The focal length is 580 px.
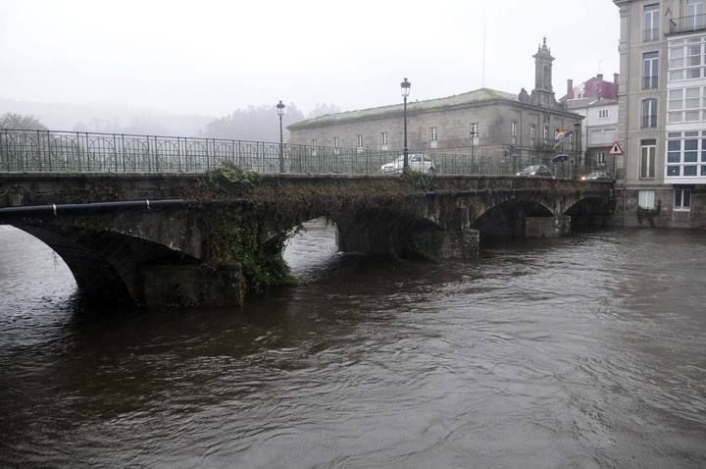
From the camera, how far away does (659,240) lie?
33500mm

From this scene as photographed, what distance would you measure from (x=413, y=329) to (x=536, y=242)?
20681 millimetres

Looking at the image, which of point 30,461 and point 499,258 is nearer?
point 30,461

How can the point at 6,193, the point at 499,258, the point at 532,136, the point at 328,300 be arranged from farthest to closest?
the point at 532,136, the point at 499,258, the point at 328,300, the point at 6,193

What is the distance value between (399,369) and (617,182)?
121 feet

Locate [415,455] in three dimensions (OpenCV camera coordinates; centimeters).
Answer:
(94, 333, 870)

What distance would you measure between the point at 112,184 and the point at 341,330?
677 centimetres

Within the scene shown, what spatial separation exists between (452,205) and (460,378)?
16.1m

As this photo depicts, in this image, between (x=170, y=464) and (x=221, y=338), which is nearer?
(x=170, y=464)

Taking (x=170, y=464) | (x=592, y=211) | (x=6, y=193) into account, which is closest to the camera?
(x=170, y=464)

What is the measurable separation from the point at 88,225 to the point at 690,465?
1279cm

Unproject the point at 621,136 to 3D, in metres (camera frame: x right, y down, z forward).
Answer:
(20.03, -7.29, 43.06)

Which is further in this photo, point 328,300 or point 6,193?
point 328,300

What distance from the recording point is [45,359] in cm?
1283

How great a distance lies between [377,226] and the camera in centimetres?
2797

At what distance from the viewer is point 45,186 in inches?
510

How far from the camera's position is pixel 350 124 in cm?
6388

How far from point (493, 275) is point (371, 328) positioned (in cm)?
918

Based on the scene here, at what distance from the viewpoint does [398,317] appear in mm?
16391

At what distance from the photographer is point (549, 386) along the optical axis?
440 inches

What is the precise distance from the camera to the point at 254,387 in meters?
11.3

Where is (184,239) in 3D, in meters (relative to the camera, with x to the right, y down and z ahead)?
(-4.60, 0.15, 15.77)

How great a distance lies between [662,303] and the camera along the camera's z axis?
57.7ft
